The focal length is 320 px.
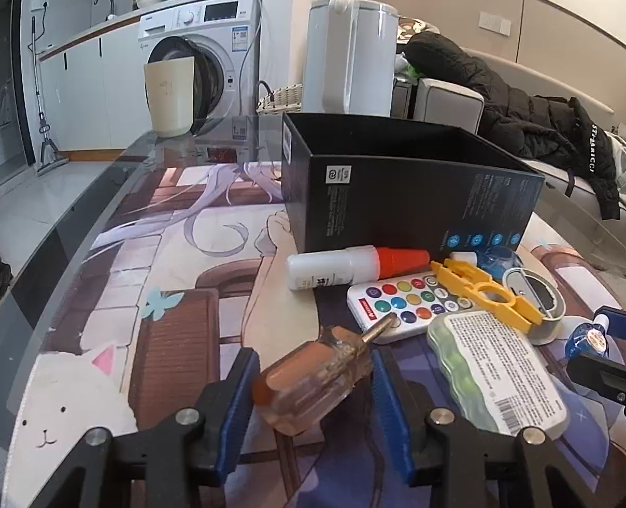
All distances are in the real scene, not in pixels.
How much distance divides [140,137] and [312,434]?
21.28 inches

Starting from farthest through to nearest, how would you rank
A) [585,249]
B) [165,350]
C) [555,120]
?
1. [555,120]
2. [585,249]
3. [165,350]

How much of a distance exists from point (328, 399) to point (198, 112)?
4.201ft

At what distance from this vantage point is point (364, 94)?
412 millimetres

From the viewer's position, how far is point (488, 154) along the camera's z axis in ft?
0.78

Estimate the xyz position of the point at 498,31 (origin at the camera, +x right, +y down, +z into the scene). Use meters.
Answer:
(0.939, -1.167, 1.126)

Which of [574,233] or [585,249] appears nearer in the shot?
[585,249]

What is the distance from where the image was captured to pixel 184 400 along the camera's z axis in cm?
11.8

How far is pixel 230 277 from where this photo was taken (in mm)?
186

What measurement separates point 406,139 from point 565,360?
0.22 metres

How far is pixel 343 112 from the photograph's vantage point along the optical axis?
38.5 centimetres

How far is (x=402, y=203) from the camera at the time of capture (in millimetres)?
174

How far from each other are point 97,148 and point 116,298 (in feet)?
6.69

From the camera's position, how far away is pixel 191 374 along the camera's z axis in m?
0.13

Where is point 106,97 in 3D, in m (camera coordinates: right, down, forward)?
(-1.176, -0.916, 1.380)

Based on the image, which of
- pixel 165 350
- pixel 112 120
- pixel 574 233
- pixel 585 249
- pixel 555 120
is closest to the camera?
pixel 165 350

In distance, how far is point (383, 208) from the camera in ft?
0.57

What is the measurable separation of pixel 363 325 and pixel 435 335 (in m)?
0.04

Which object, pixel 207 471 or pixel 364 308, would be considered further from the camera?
pixel 364 308

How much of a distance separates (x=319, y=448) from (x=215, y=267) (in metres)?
0.13

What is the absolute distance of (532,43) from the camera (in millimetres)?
1087

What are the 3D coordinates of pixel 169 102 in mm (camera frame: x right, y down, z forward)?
(-224, -240, 422)
